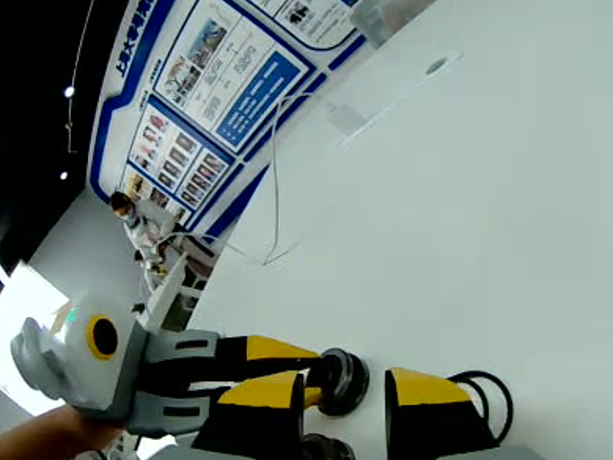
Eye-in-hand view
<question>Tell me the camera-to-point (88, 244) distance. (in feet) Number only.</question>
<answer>12.2</answer>
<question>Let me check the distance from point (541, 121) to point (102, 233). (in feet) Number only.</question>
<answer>15.4</answer>
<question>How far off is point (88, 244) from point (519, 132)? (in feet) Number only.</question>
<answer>15.3</answer>
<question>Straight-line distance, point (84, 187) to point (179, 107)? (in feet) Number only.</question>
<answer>7.9</answer>
